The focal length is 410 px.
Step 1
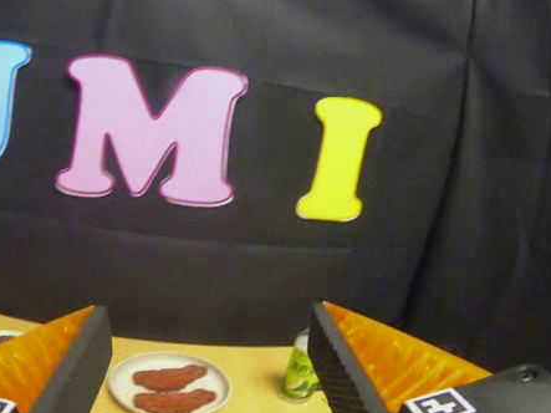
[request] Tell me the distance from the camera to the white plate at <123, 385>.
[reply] Roughly 0.589 metres.
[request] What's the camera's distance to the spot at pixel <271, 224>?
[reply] Roughly 0.867 metres.
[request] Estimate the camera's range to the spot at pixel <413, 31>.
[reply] Roughly 0.869 metres.
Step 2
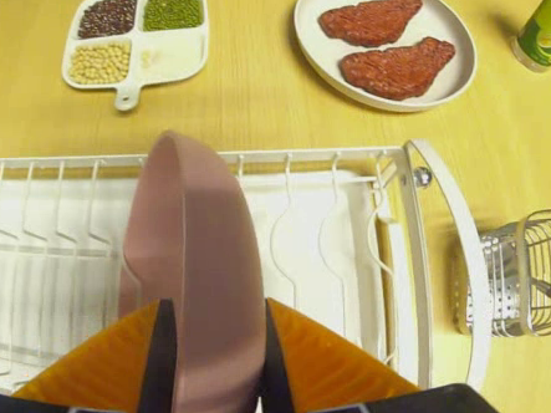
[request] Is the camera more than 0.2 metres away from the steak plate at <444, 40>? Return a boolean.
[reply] True
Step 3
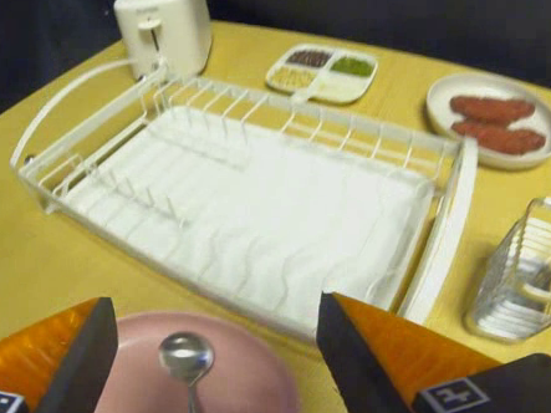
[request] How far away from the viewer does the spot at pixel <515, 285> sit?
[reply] Roughly 0.246 metres.
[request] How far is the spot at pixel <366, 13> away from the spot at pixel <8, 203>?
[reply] Roughly 0.706 metres.
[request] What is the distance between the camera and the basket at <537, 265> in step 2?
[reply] Roughly 0.291 metres.
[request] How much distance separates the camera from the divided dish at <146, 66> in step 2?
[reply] Roughly 0.358 metres.
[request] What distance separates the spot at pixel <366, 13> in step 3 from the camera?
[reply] Roughly 0.680 metres.
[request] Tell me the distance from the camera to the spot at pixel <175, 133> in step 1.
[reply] Roughly 0.757 metres.
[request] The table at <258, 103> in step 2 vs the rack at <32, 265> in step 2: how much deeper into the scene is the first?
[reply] Roughly 0.070 metres.
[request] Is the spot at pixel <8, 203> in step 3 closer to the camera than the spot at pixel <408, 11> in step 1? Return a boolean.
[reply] True
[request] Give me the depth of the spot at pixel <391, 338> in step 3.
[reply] Roughly 0.116 metres.
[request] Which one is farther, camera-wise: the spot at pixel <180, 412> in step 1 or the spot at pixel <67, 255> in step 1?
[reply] The spot at pixel <67, 255> in step 1.
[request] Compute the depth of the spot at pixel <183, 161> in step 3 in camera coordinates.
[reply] Roughly 0.464 metres.
